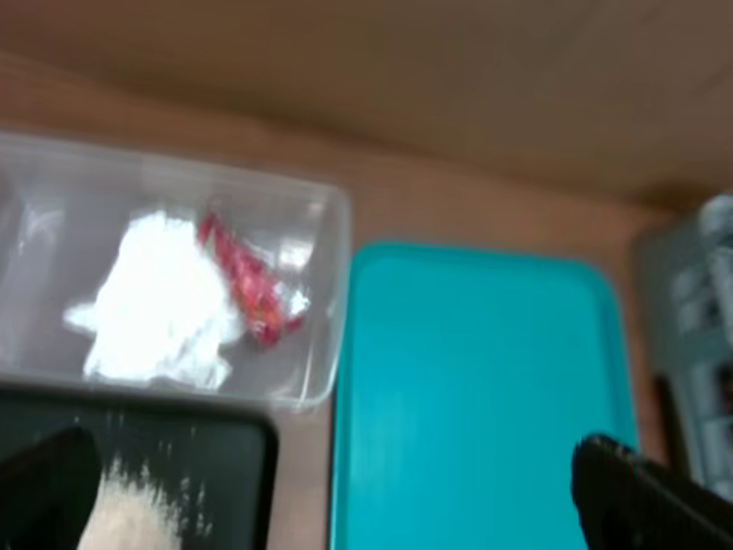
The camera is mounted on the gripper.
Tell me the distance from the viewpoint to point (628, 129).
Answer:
Estimated at 51.8 cm.
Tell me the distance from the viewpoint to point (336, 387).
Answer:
Estimated at 46.9 cm.
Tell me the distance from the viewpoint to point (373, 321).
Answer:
Estimated at 50.9 cm.
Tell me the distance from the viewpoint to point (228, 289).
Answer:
Estimated at 45.7 cm.
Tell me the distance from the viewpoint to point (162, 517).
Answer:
Estimated at 40.4 cm.
